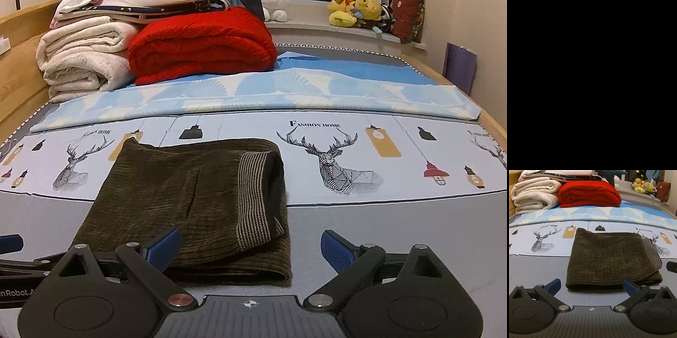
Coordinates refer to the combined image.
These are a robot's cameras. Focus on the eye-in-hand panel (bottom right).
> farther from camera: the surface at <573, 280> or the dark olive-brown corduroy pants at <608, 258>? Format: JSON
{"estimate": "dark olive-brown corduroy pants at <608, 258>"}
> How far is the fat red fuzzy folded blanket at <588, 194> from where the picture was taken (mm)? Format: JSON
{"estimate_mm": 684}
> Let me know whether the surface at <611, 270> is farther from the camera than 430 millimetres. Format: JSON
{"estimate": false}
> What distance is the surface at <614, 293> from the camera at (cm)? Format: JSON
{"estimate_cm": 25.5}
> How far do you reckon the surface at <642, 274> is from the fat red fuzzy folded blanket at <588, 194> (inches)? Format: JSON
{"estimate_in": 28.5}
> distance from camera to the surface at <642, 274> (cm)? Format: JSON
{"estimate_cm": 24.0}
